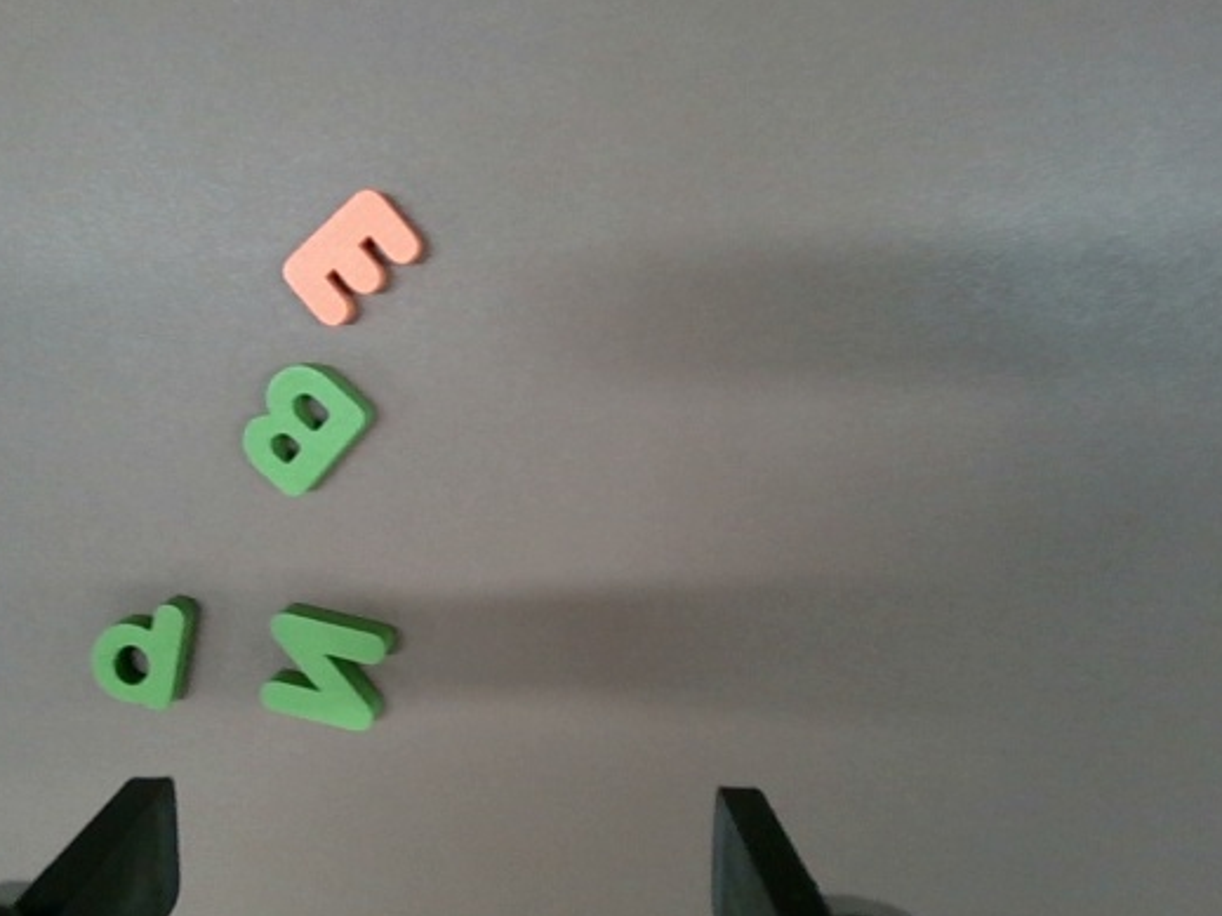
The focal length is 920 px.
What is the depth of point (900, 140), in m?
0.214
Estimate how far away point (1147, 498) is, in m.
0.225
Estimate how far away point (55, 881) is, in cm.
11.8
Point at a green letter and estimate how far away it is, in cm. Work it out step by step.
Position in the image: (316, 415)
Opposite edges: (259, 472), (342, 378)
Size in the image = √((342 - 259)² + (472 - 378)²) = 125 px
Actual size ≈ 3.4 cm
Distance = focal length · actual size / size in the image = 920 · 3.4 / 125 = 25.0 cm
